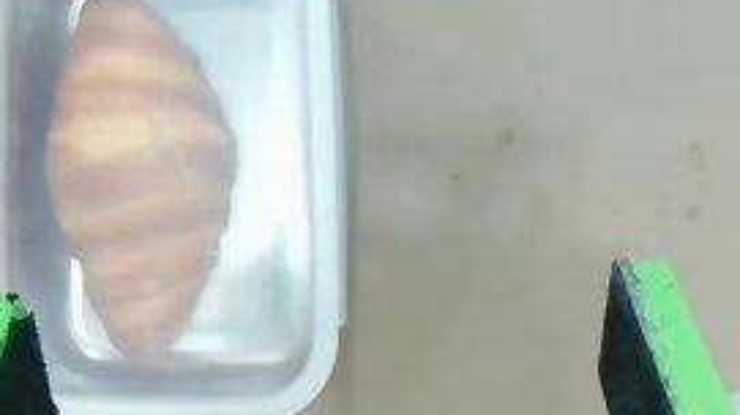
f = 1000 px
Along its longest axis, how long is the golden bread roll at (137, 146)? Roughly is fine. -> Around 138 mm
How wide is the golden bread roll at (137, 146), for grasping purposes? Roughly is fine. -> Around 71 mm
How far is the golden bread roll at (137, 146) from me, looking through this camera? Roughly is fine. -> Around 358 mm
